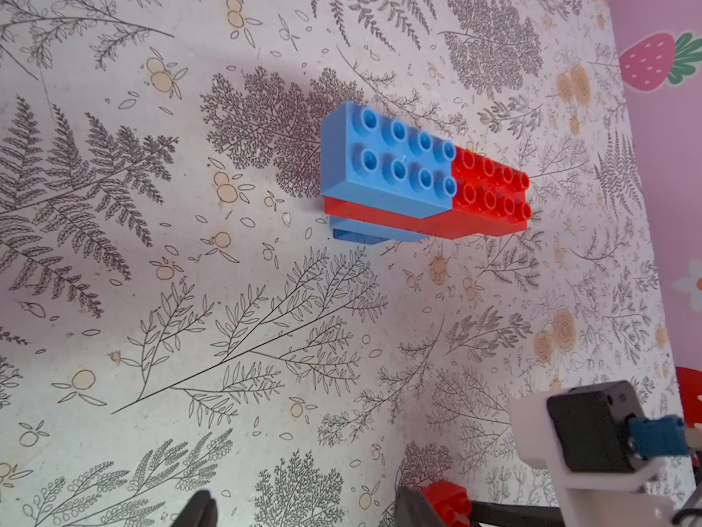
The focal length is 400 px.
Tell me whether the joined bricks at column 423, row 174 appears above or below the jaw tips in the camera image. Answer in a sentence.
In the camera image, the joined bricks at column 423, row 174 is above the jaw tips.
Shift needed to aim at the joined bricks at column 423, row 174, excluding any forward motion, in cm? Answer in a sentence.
Move 5.1 cm to the right and 4.6 cm up to align with the joined bricks at column 423, row 174.
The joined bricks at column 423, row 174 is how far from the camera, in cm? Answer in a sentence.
The joined bricks at column 423, row 174 sits about 17.9 cm away.
